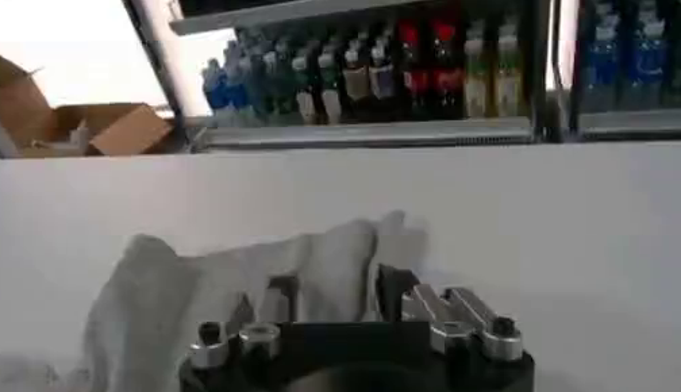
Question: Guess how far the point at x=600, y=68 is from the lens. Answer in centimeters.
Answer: 90.8 cm.

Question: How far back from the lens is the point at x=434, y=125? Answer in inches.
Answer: 42.9 in.

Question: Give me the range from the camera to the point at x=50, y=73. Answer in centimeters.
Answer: 236.0 cm.

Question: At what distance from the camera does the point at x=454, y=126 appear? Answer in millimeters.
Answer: 1074 mm.

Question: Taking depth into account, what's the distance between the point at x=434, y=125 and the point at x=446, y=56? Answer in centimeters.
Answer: 16.5 cm.

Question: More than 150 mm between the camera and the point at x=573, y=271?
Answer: Yes.

